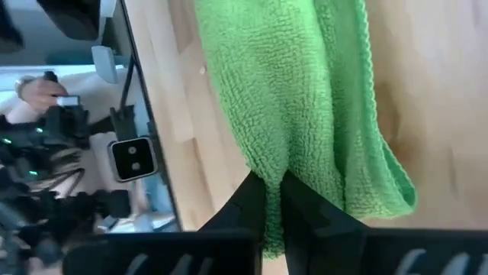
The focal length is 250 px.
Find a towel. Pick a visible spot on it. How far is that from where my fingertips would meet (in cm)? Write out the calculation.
Where the fingertips would meet: at (271, 180), depth: about 10.9 cm
Towel: at (290, 99), depth: about 10.2 cm
Forward = object depth - fingertip depth = 10.2 - 10.9 = -0.7 cm
Right of the fingertips: about 0.7 cm
Down from the fingertips: about -3.4 cm
Total distance = sqrt(forward^2 + right^2 + down^2) = sqrt((-0.7)^2 + 0.7^2 + (-3.4)^2) = 3.5 cm
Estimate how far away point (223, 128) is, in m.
0.181
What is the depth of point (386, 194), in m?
0.089
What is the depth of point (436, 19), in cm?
7.7
